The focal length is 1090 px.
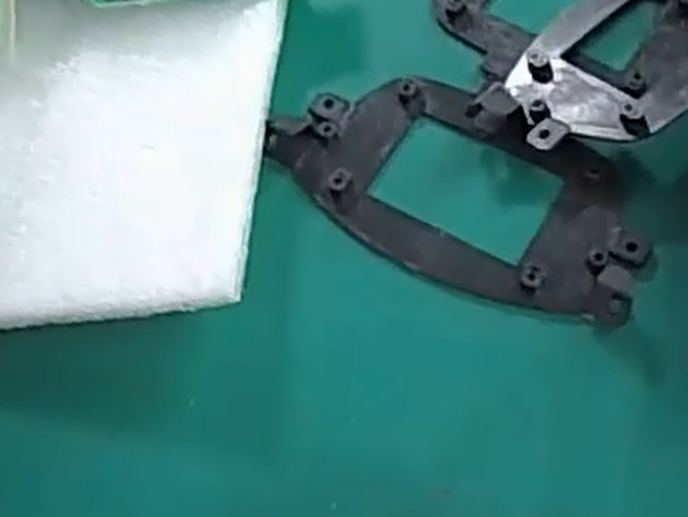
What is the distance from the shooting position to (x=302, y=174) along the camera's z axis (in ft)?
1.13

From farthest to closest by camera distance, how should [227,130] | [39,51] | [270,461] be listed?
[39,51]
[227,130]
[270,461]

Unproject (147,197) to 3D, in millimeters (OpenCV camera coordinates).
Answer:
(-56, -18, 329)

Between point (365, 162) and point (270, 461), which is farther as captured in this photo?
point (365, 162)

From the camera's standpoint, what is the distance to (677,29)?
348mm

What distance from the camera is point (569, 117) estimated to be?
12.99 inches

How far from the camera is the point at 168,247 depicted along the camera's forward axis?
0.32 m

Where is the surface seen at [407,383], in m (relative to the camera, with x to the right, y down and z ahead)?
(0.019, 0.035, 0.311)

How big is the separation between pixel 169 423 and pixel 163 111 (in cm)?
9.6

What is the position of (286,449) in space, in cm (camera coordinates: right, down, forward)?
(-1.5, 5.2, 30.8)

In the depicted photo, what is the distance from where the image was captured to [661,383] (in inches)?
11.76

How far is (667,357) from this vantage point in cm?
30.2

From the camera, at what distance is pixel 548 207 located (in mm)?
329

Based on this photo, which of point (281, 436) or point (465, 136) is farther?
point (465, 136)

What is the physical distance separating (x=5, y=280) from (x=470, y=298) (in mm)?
133

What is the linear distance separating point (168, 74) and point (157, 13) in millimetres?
29

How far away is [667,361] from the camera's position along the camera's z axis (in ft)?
0.99

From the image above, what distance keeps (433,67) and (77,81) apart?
0.12m

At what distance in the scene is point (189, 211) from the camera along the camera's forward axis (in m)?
0.32

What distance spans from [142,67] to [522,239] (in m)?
0.14

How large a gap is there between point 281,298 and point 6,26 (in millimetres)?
133

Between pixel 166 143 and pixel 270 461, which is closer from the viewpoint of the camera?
pixel 270 461

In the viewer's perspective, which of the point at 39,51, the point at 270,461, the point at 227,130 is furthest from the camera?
the point at 39,51
